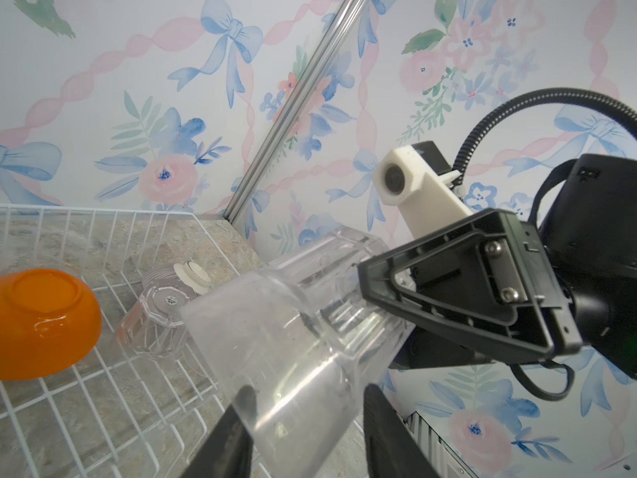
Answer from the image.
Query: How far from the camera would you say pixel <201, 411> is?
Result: About 351 millimetres from the camera.
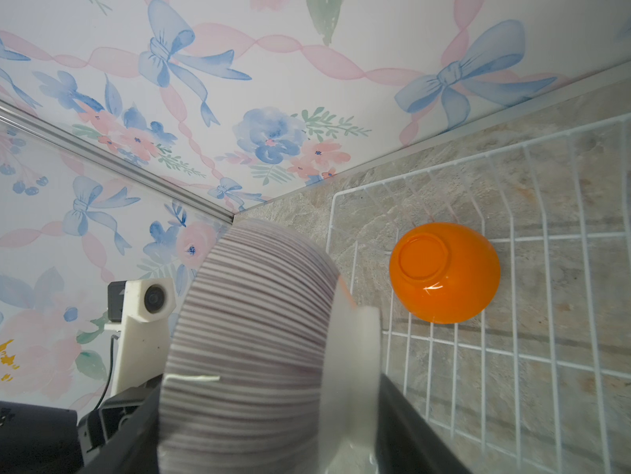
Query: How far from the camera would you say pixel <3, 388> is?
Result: About 433 millimetres from the camera.
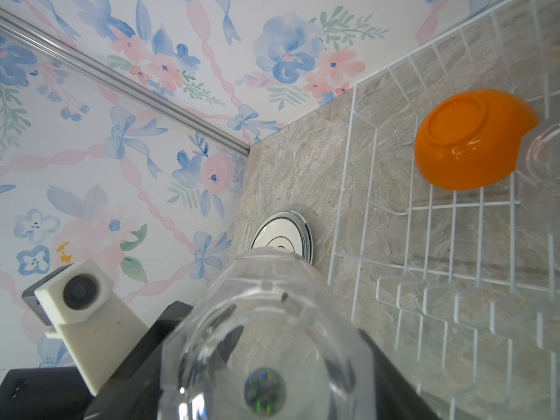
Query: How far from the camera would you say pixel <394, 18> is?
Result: About 413 millimetres from the camera.
